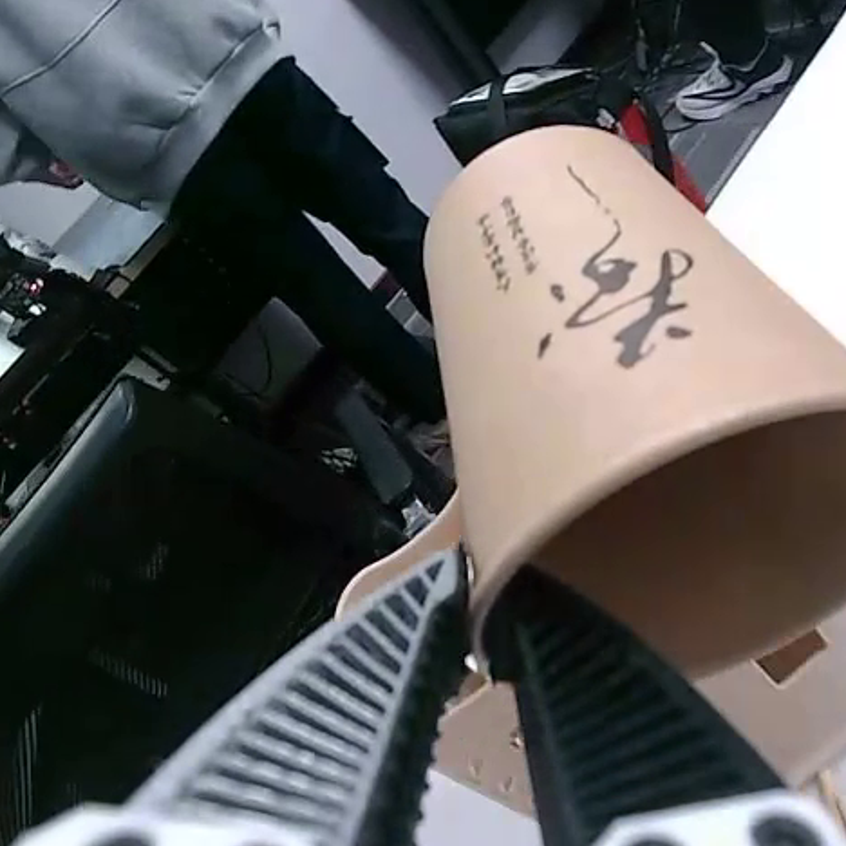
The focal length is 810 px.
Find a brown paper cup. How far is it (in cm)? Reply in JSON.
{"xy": [671, 445], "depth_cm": 9.9}
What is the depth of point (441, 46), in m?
2.282
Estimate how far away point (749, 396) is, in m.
0.100
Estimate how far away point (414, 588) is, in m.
0.114
